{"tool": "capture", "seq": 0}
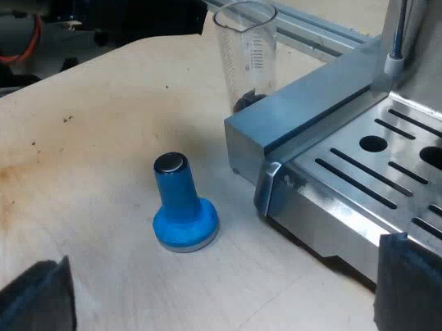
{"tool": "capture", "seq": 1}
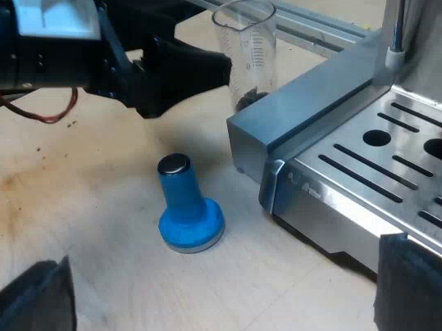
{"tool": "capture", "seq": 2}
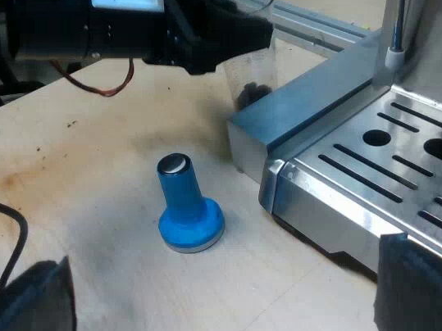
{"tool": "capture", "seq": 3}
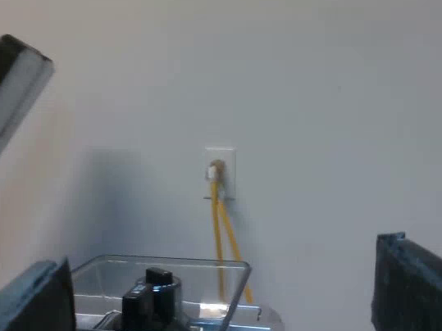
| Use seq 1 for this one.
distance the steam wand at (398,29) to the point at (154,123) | 9.9 inches |
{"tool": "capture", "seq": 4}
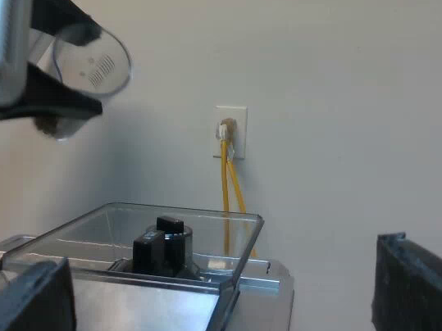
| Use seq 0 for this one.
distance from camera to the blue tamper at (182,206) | 14.2 inches |
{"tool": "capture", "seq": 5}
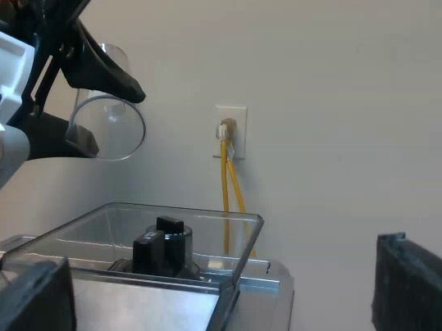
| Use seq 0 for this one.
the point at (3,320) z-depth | 2.9 inches |
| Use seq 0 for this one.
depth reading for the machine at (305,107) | 16.1 inches |
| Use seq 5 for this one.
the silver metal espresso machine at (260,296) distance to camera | 15.7 inches |
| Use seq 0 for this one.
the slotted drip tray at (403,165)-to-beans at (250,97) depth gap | 4.1 inches |
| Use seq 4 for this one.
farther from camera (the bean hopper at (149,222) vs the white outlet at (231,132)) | The white outlet |
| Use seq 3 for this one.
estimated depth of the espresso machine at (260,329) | 16.5 inches |
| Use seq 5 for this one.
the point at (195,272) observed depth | 15.1 inches |
